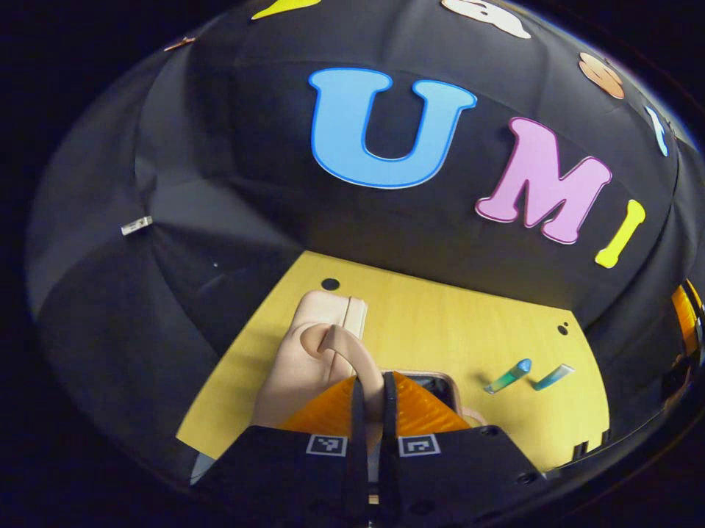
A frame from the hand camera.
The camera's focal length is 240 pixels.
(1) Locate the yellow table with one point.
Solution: [421, 322]
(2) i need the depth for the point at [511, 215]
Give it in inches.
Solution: ~19.0 inches
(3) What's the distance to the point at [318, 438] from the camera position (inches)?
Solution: ~2.5 inches
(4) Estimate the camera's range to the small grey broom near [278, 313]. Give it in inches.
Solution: I can't see the small grey broom here.
